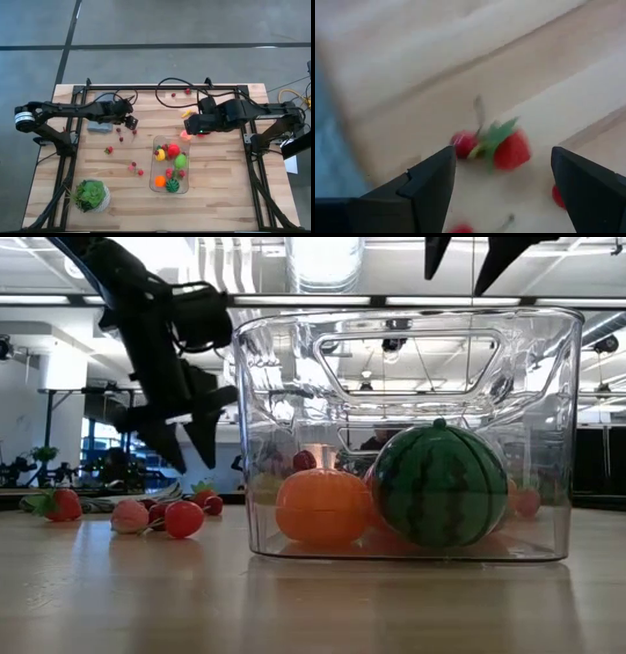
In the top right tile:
The sideways correction needed to align the end effector with the small red berry at pixel (462, 142) is 1 in to the left.
The gripper's remaining advance to be level with the strawberry at pixel (510, 150) is 1 in.
